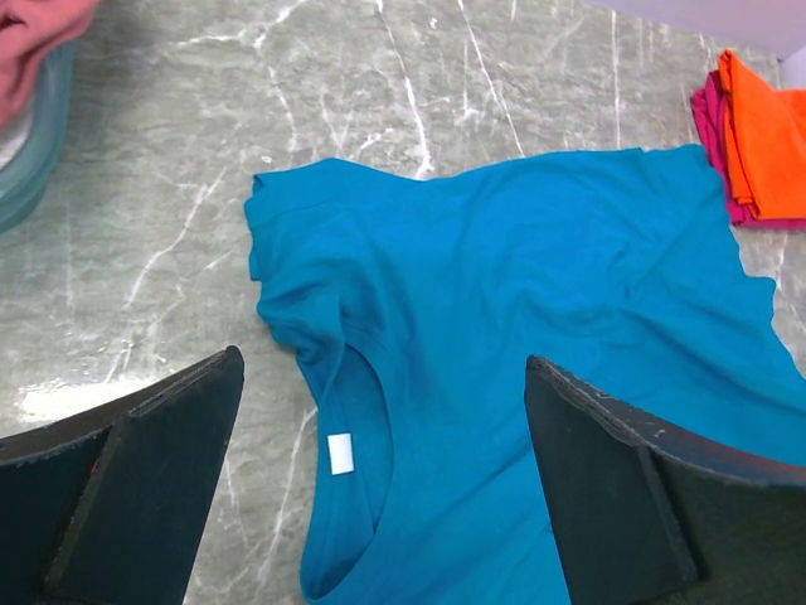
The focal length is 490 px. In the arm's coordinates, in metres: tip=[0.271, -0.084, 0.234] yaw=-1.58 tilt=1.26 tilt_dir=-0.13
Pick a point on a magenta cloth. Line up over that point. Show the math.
Magenta cloth: at (34, 25)
Where the gripper would land: (280, 434)
Gap right in the image ~ -0.168 m
Gap up in the image ~ 0.198 m
Image right, in the arm's axes = (cos(yaw), sin(yaw)) = (cos(-1.58), sin(-1.58)) = (-0.009, -1.000)
Image up, in the arm's axes = (-sin(yaw), cos(yaw)) = (1.000, -0.009)
Move = gap right * image right + gap up * image up = -0.168 * (-0.009, -1.000) + 0.198 * (1.000, -0.009) = (0.200, 0.166) m
Goal = tip + move = (0.271, -0.084) + (0.200, 0.166) = (0.471, 0.082) m
Length of the move = sqrt(0.200**2 + 0.166**2) = 0.260 m
Already lined up (within 0.02 m)? 0.260 >= 0.02, so no
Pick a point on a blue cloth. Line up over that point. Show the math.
Blue cloth: at (412, 293)
Where the gripper would land: (280, 434)
Gap right in the image ~ 0.090 m
Gap up in the image ~ 0.113 m
Image right, in the arm's axes = (cos(yaw), sin(yaw)) = (cos(-1.58), sin(-1.58)) = (-0.009, -1.000)
Image up, in the arm's axes = (-sin(yaw), cos(yaw)) = (1.000, -0.009)
Move = gap right * image right + gap up * image up = 0.090 * (-0.009, -1.000) + 0.113 * (1.000, -0.009) = (0.112, -0.091) m
Goal = tip + move = (0.271, -0.084) + (0.112, -0.091) = (0.383, -0.175) m
Length of the move = sqrt(0.112**2 + (-0.091)**2) = 0.144 m
Already lined up (within 0.02 m)? 0.144 >= 0.02, so no
